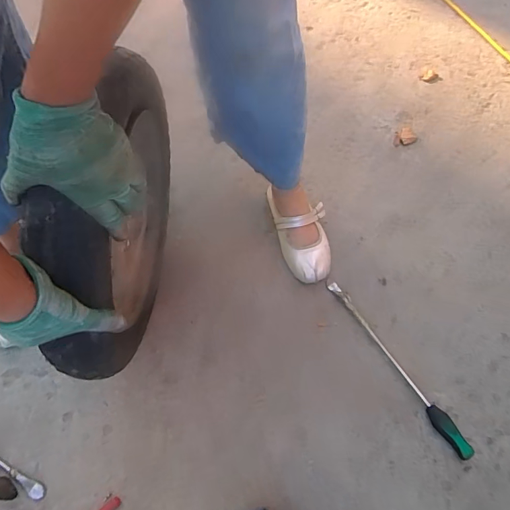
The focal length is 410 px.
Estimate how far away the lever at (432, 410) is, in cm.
74.8
